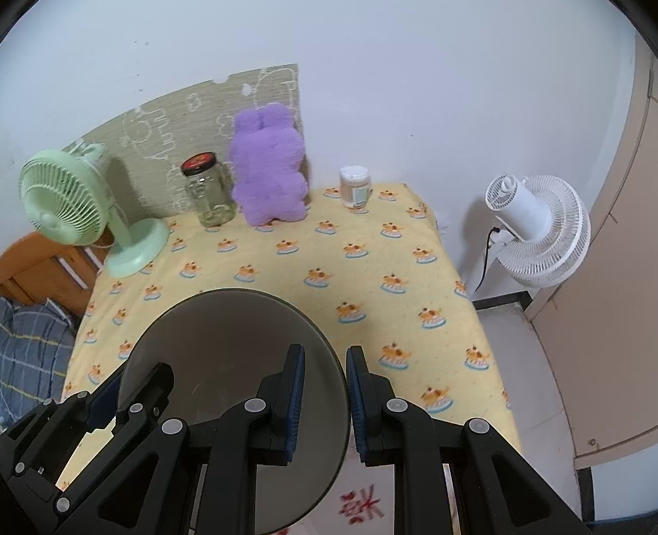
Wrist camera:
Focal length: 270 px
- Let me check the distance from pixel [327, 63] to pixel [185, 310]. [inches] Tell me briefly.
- The distance from pixel [327, 63] to pixel [185, 310] is 18.7 inches.
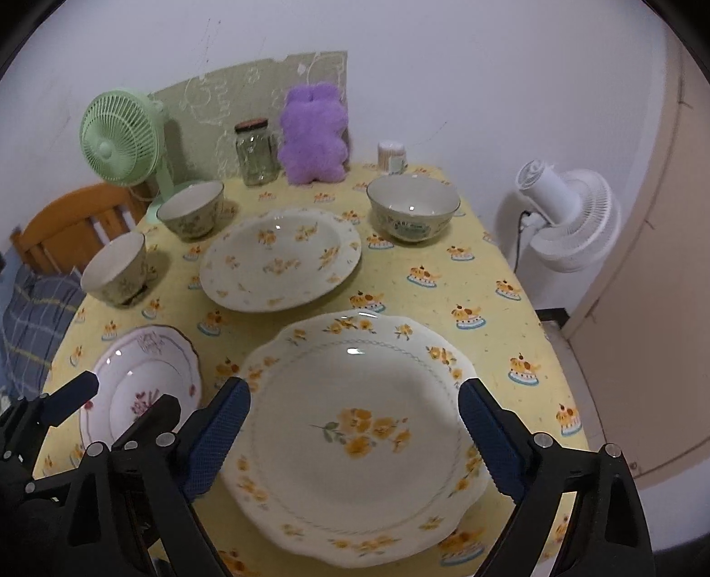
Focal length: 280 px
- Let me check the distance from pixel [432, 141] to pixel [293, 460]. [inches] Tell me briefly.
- The distance from pixel [432, 141] to pixel [293, 460] is 26.4 inches.
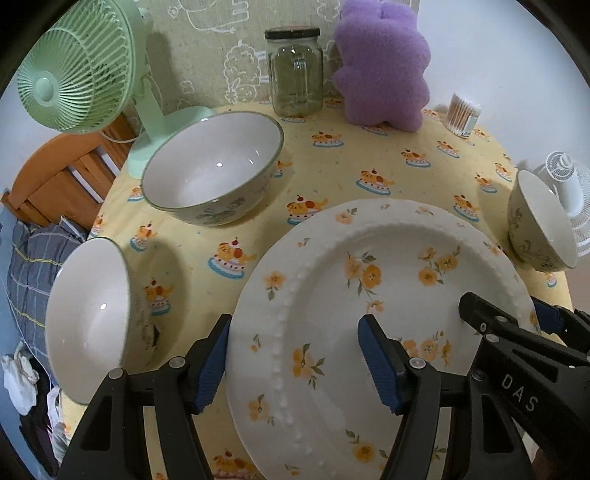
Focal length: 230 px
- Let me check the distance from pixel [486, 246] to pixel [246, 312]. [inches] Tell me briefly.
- The distance from pixel [486, 246] to pixel [246, 312] is 6.8 inches.
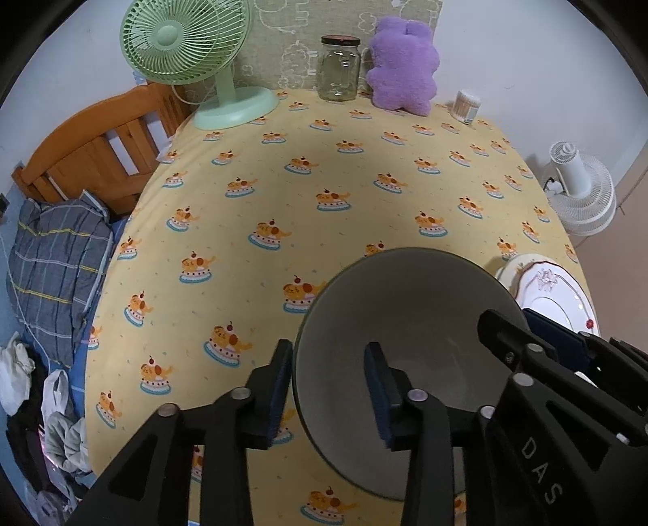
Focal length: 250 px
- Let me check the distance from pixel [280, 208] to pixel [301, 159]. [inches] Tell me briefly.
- The distance from pixel [280, 208] to pixel [301, 159] is 3.6 inches.
